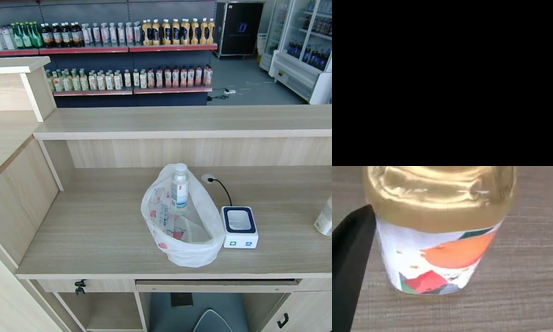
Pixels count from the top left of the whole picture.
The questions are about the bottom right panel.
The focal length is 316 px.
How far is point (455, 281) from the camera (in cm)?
19.9
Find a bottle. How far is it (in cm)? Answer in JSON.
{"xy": [440, 183], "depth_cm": 11.0}
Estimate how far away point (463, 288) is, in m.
0.25
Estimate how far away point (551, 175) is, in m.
0.31
